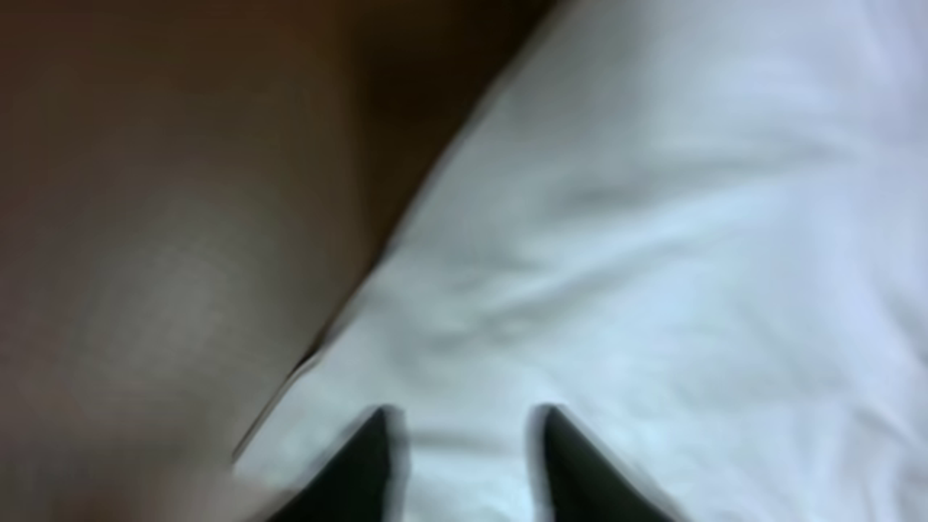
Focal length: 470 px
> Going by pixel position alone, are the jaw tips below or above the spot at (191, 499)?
above
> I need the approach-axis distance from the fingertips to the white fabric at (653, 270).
11.6 cm
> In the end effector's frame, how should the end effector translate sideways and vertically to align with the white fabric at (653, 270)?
right 8.3 cm, down 2.3 cm
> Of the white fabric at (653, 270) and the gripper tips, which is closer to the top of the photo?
the white fabric at (653, 270)
